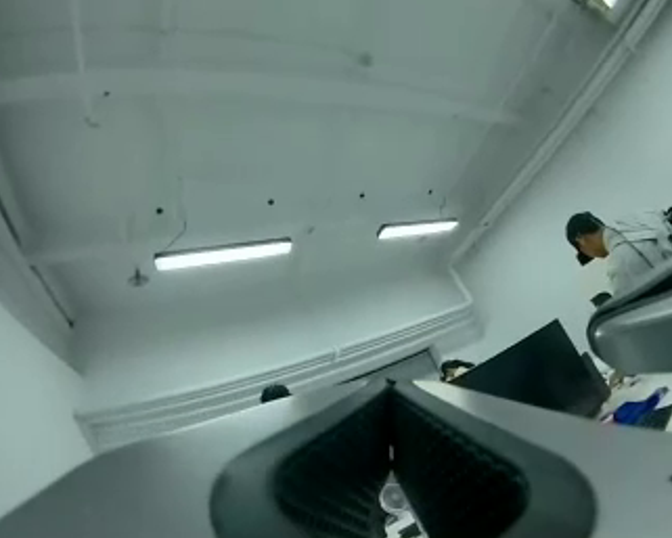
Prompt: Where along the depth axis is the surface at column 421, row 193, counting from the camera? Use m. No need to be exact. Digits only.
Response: 3.7

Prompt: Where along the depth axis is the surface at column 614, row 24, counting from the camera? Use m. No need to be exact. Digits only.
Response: 1.8

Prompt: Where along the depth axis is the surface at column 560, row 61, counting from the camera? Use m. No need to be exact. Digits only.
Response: 2.5

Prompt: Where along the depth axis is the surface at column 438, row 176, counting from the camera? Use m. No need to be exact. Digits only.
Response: 3.6

